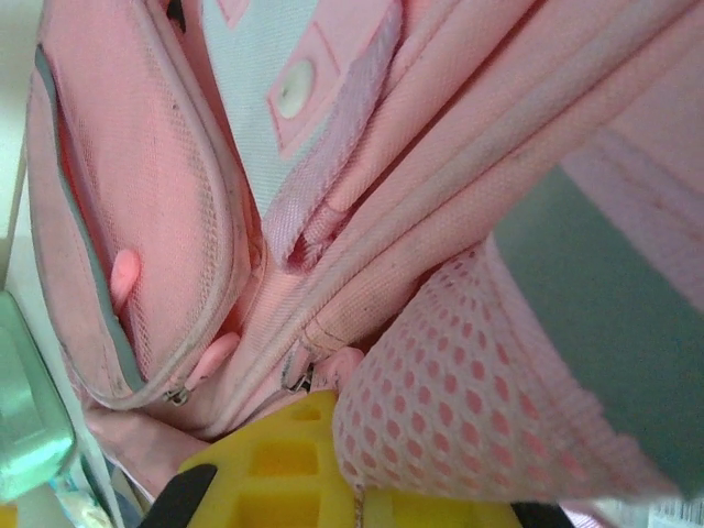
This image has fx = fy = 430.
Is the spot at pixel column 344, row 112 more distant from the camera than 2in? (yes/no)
Yes
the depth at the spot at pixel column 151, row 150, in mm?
About 183mm
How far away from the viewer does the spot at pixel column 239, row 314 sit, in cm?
About 16.1cm
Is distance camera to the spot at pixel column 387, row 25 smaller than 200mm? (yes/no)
Yes
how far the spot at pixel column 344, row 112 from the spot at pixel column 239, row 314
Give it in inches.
About 3.7in
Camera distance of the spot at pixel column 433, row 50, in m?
About 0.079m
